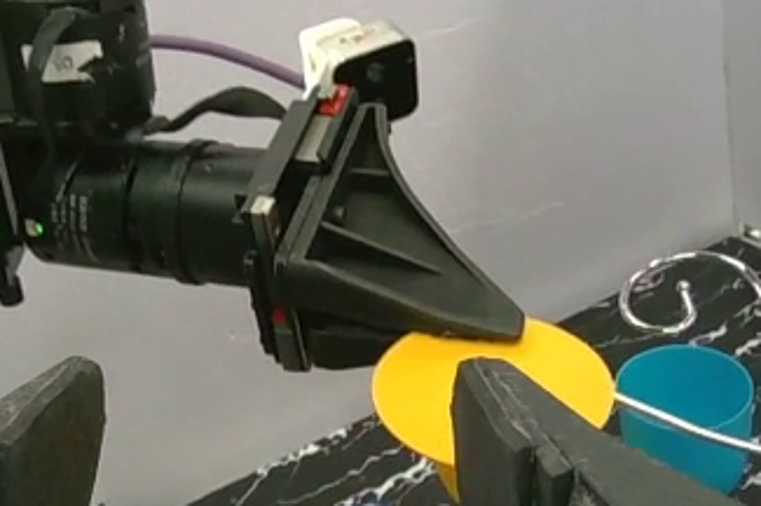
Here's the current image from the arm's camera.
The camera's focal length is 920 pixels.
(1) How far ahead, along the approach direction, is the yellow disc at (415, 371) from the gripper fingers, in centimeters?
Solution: Around 8.2 centimeters.
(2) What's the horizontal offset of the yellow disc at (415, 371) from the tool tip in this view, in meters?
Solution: 0.038 meters right.
